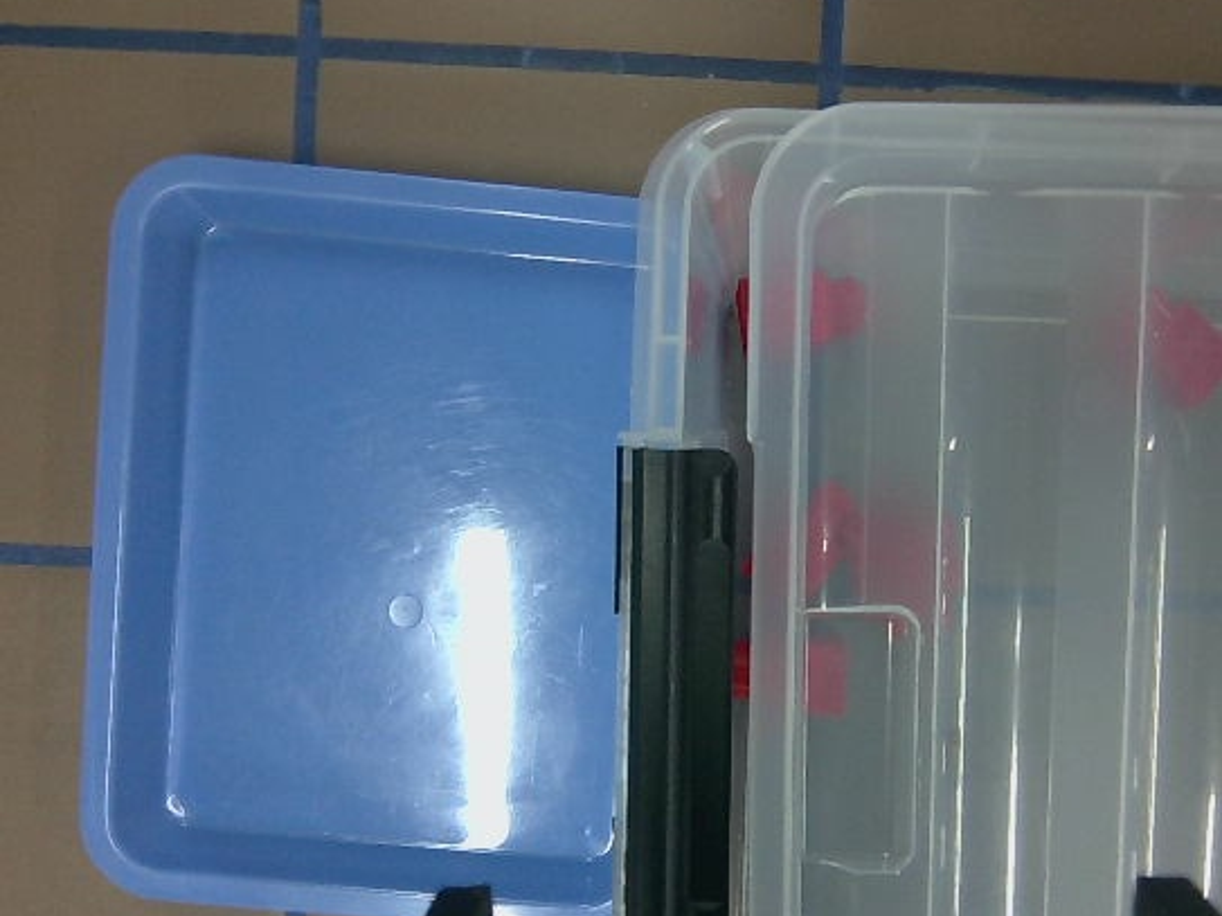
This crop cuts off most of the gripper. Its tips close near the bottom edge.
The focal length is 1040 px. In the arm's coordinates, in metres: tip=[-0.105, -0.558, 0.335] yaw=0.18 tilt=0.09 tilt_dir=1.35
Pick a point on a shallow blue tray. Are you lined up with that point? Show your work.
Shallow blue tray: at (367, 390)
Spot straight below the gripper: (734, 626)
Error right in the picture ≈ -0.168 m
Error up in the picture ≈ 0.115 m
Picture right, in the arm's axes = (cos(yaw), sin(yaw)) = (cos(0.18), sin(0.18)) = (0.984, 0.179)
Picture up, in the arm's axes = (-sin(yaw), cos(yaw)) = (-0.179, 0.984)
Move = error right × picture right + error up × picture up = -0.168 × (0.984, 0.179) + 0.115 × (-0.179, 0.984) = (-0.186, 0.083) m
Target = tip + move = (-0.105, -0.558) + (-0.186, 0.083) = (-0.291, -0.475) m
Distance to move = √((-0.186)² + 0.083²) = 0.204 m
Lined up (within 0.02 m)? 0.204 ≥ 0.02, so no
